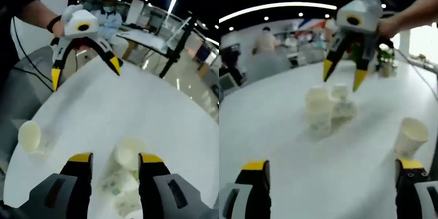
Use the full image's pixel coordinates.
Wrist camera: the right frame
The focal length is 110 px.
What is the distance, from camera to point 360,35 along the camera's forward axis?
20.1 centimetres

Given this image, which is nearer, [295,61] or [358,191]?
[358,191]

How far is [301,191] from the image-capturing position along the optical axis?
17.4cm

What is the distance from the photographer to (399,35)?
323.4 centimetres

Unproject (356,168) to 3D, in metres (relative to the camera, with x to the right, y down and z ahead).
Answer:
(0.061, 0.128, 0.214)

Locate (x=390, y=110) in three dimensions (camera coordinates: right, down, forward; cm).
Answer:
(23.7, 0.3, 38.1)

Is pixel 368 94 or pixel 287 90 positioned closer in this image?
pixel 368 94

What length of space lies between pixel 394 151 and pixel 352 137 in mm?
121

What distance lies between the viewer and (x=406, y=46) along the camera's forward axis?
10.542ft

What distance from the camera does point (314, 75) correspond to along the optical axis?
77.9 cm

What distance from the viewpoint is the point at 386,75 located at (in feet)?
2.367

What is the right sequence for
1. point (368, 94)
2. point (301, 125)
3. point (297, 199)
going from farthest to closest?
point (368, 94), point (301, 125), point (297, 199)

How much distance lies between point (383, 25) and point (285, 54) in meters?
1.048

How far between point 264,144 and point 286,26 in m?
5.254

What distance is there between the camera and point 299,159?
0.790 feet

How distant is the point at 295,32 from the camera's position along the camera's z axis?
12.902ft

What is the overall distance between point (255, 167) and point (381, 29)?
0.317m

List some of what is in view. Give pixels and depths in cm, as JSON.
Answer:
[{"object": "worktop", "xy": [281, 194], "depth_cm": 16.3}]
